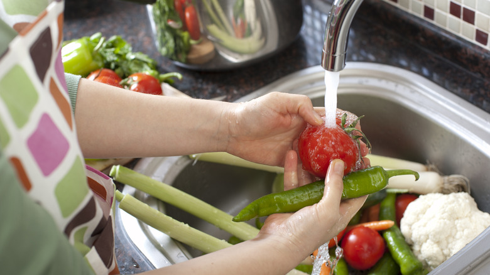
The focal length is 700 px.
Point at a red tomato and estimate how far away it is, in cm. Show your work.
Pixel: (326, 149)
Opposite edges: (298, 145), (360, 153)
Apparent span = sqrt((360 - 298)^2 + (153 - 145)^2) = 63 px
Physical span: about 6.9 cm
Distance = focal length * physical span / apparent span = 700 * 6.9 / 63 = 76.7 cm
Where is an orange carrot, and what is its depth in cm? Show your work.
Pixel: (374, 225)
Opposite edges: (347, 226), (394, 223)
Apparent span = sqrt((394 - 347)^2 + (226 - 223)^2) = 47 px
Physical span: about 6.0 cm
Distance = focal length * physical span / apparent span = 700 * 6.0 / 47 = 89.4 cm
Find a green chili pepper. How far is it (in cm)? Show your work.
Pixel: (316, 193)
Opposite edges: (233, 218), (416, 172)
Apparent span = sqrt((416 - 233)^2 + (218 - 172)^2) = 189 px
Physical span: about 21.2 cm
Distance = focal length * physical span / apparent span = 700 * 21.2 / 189 = 78.5 cm
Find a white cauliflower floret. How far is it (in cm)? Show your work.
Pixel: (441, 225)
Opposite edges: (406, 240), (487, 213)
Apparent span = sqrt((487 - 406)^2 + (240 - 213)^2) = 85 px
Physical span: about 10.5 cm
Distance = focal length * physical span / apparent span = 700 * 10.5 / 85 = 86.5 cm
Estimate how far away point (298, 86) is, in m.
1.012
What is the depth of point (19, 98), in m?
0.549
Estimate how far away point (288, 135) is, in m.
0.846
